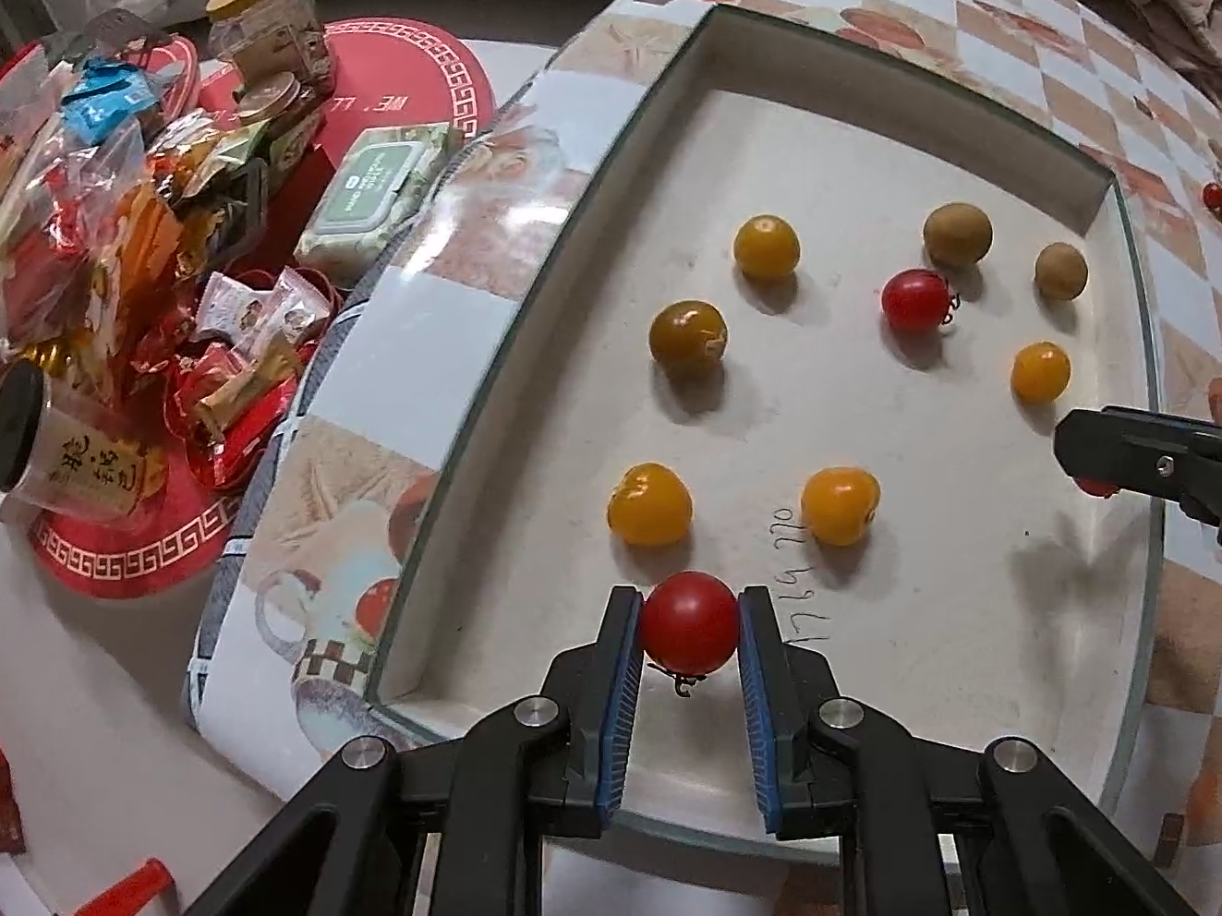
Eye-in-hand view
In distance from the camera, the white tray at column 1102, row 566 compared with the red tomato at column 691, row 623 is farther.
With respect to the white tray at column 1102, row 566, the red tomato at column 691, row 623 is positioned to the left in the frame.
